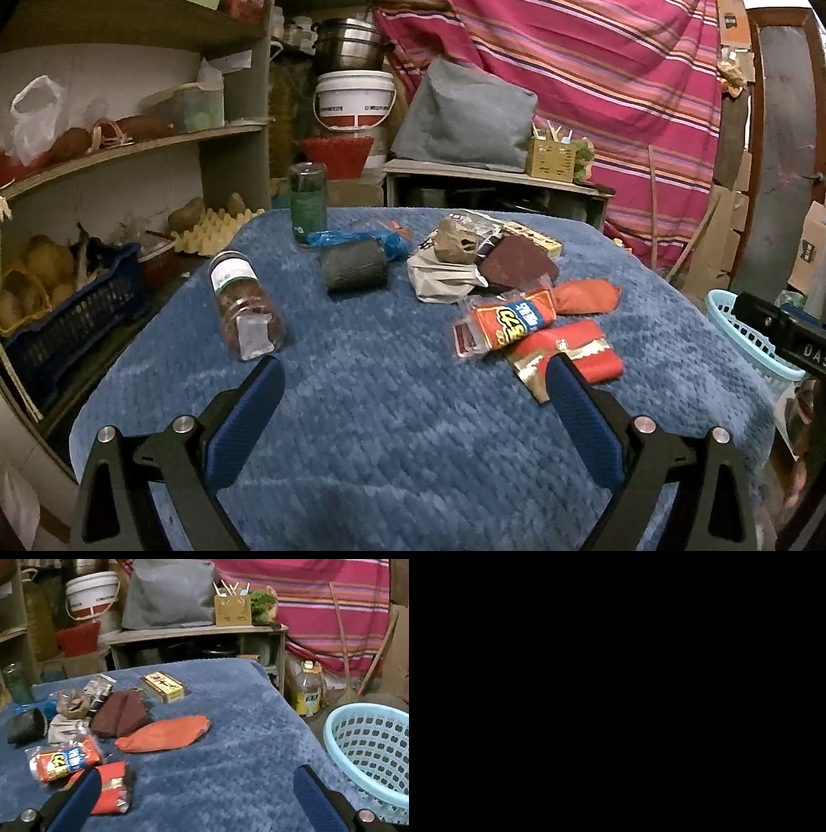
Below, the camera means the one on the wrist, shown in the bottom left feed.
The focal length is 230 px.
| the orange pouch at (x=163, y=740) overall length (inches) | 5.6 |
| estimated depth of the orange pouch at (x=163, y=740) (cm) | 32.0 |
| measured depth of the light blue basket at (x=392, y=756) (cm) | 32.5 |
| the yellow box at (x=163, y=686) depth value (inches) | 18.5 |
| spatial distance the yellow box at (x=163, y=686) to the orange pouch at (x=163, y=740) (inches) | 6.8 |
